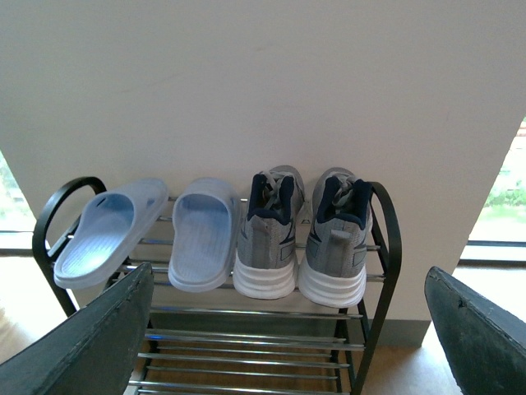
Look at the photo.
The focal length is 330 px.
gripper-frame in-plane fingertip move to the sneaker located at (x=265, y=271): 0.2 in left, 8.3 in down
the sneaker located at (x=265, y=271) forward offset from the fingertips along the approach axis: 9.3 in
